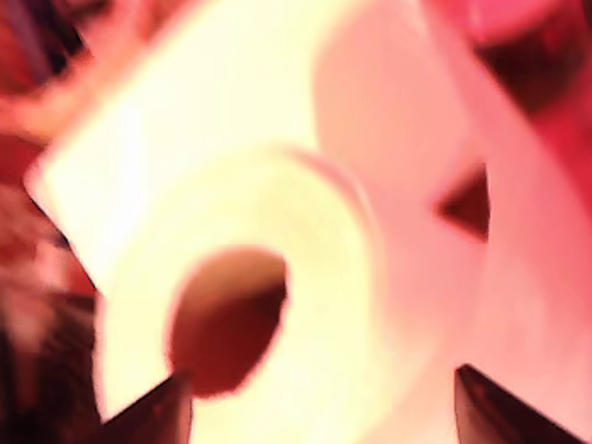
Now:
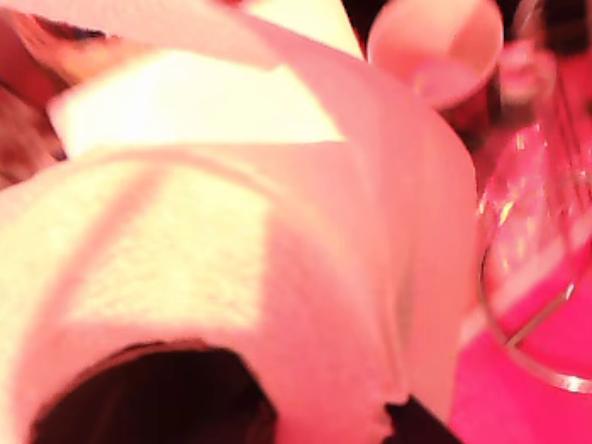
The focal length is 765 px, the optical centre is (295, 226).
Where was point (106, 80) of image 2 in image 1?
[81, 130]
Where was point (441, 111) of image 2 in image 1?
[523, 35]
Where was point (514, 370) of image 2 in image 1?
out of view
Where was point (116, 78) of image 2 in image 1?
[92, 124]
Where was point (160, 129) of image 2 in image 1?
[163, 171]
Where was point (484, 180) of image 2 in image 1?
out of view
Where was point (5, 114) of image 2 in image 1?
out of view
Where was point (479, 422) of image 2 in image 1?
out of view
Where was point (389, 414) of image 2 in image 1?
on the gripper
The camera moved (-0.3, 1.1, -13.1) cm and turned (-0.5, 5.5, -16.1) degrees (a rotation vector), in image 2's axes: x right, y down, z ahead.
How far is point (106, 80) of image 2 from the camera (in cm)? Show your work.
Match in image 1: (81, 130)
Lens distortion: small
Corrected for the turn = (81, 130) rotated by (0.5, -5.5, 16.1) degrees = (38, 52)
Shift in x = 38 - 106 = -68 px
Pixels from centre = 38 - 295 = -257 px
Depth = (focal length × move right - pixels from centre × move ahead) / shift = (765 × (-0.3) - (-257) × (-13.1)) / (-68) = (-229.5 - 3366.7) / (-68) = -3596.2 / (-68) = 52.9 cm
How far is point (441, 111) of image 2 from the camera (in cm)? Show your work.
Match in image 1: (523, 35)
Lens distortion: small
Corrected for the turn = (523, 35) rotated by (0.5, -5.5, 16.1) degrees = (490, 92)
Shift in x = 490 - 441 = 49 px
Pixels from centre = 490 - 295 = 195 px
Depth = (focal length × move right - pixels from centre × move ahead) / shift = (765 × (-0.3) - 195 × (-13.1)) / 49 = (-229.5 - (-2554.5)) / 49 = 2325 / 49 = 47.4 cm
